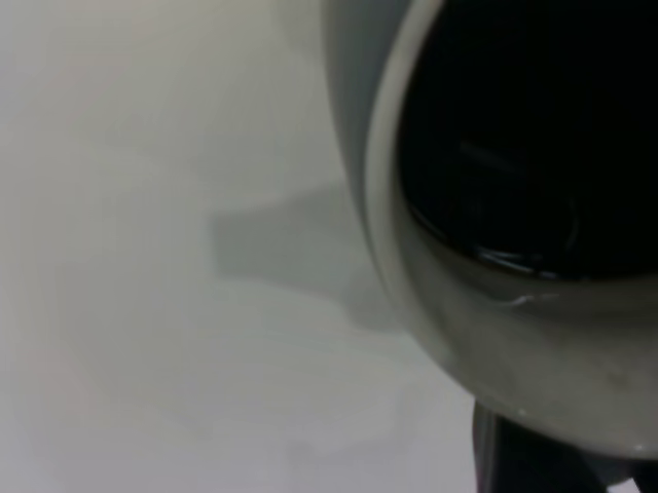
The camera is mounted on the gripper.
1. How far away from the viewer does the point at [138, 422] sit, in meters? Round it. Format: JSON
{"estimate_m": 0.26}
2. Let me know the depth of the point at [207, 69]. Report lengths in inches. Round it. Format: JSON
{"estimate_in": 7}
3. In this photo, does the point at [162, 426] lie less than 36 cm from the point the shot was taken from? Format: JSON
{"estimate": true}
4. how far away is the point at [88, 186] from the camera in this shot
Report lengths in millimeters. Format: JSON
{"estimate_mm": 202}
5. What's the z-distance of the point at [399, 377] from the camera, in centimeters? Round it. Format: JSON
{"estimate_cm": 23}
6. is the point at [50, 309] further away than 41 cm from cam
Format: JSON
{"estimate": false}
